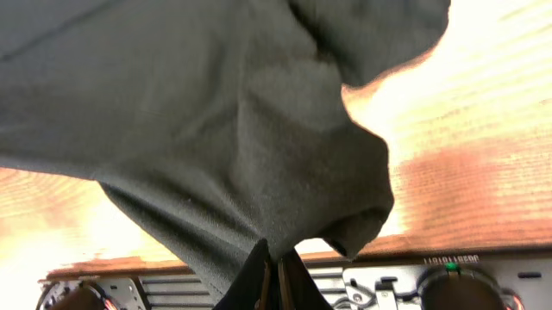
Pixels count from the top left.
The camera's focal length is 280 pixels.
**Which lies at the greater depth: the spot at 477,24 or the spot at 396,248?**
the spot at 396,248

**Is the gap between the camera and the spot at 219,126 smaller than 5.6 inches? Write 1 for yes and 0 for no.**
0

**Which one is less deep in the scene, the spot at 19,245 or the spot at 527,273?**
the spot at 527,273

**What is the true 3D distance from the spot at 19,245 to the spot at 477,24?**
~29.4 inches

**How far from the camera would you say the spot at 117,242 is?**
~16.7 inches

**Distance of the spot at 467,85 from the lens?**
~9.2 inches

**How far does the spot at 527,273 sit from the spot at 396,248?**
~4.3 inches

